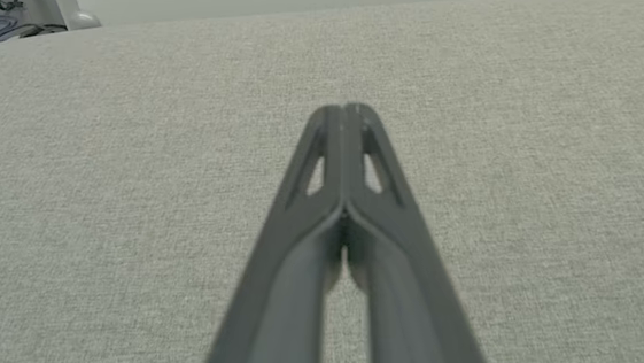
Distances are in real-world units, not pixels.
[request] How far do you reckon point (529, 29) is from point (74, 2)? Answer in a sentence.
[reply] Measured in 3D, the distance from point (529, 29) to point (74, 2) is 628mm.
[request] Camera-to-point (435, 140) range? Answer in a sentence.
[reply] Point (435, 140) is at a depth of 313mm.
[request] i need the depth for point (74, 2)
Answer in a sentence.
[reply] Point (74, 2) appears at a camera distance of 753mm.
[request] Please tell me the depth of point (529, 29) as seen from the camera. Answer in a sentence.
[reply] Point (529, 29) appears at a camera distance of 400mm.
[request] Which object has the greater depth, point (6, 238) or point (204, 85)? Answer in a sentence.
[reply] Between point (6, 238) and point (204, 85), the object deeper in the scene is point (204, 85).
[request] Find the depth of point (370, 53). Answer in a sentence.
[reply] From the viewpoint of this photo, point (370, 53) is 387mm away.
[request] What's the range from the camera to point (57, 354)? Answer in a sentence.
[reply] Seen from the camera, point (57, 354) lies at a depth of 251mm.
